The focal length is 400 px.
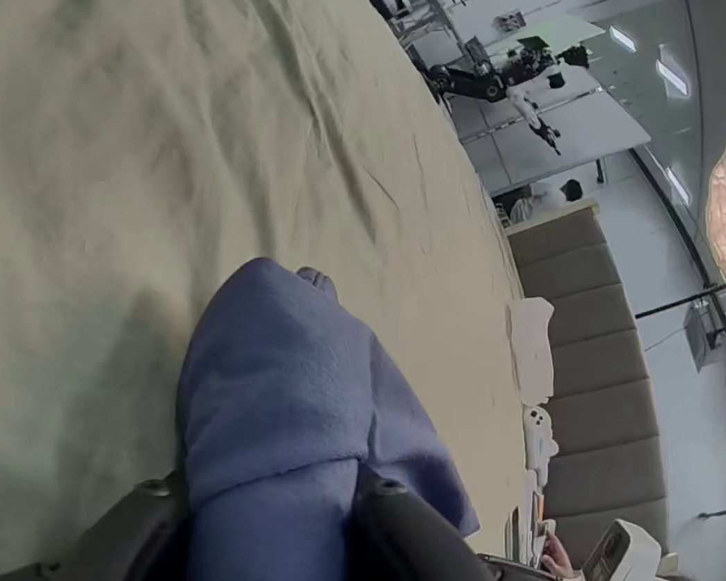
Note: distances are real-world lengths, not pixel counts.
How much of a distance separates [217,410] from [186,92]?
0.127 m

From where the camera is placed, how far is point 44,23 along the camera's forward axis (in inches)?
3.18

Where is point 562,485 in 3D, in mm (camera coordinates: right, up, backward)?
(553, -501, -898)

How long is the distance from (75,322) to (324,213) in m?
0.151

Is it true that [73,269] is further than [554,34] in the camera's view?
No

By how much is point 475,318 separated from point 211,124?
1.428 feet

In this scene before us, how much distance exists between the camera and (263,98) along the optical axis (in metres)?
0.190

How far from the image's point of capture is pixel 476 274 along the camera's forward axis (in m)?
0.611

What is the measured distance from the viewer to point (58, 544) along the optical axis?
2.22 inches

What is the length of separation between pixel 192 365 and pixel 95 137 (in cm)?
7.7

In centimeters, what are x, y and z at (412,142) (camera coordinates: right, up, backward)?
(6.8, 18.8, -48.4)

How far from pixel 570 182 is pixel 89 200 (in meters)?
4.107

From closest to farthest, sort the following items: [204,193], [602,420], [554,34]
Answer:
[204,193] < [602,420] < [554,34]

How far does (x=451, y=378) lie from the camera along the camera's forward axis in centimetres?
34.9

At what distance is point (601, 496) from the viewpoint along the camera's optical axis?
2.707 ft

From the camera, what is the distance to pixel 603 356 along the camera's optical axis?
1.022 m

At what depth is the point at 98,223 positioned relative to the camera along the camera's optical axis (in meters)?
0.091

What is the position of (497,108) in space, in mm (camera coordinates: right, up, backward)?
(1422, 1798, -3622)

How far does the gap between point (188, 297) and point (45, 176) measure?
0.057 m

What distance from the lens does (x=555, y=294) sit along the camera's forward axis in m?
1.208

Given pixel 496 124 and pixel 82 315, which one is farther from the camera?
pixel 496 124

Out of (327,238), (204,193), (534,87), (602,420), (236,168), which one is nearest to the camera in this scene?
(204,193)

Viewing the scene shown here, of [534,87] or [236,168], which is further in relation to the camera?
[534,87]
